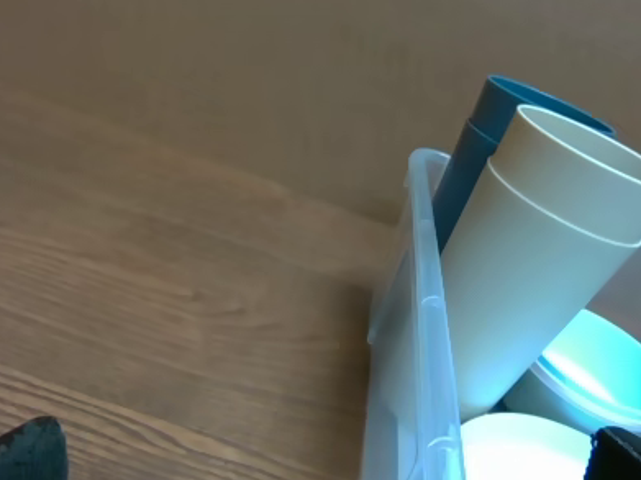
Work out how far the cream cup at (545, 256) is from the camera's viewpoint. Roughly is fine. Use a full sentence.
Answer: Along the camera's viewing axis, the cream cup at (545, 256) is 26 cm out.
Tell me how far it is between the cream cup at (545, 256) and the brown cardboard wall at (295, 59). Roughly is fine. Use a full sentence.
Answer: The cream cup at (545, 256) and the brown cardboard wall at (295, 59) are 39 cm apart.
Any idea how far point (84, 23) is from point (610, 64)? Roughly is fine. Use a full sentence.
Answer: Going straight from point (84, 23) to point (610, 64) covers 54 cm.
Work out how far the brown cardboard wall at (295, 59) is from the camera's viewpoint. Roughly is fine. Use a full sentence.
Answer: Relative to the camera, the brown cardboard wall at (295, 59) sits at a depth of 56 cm.
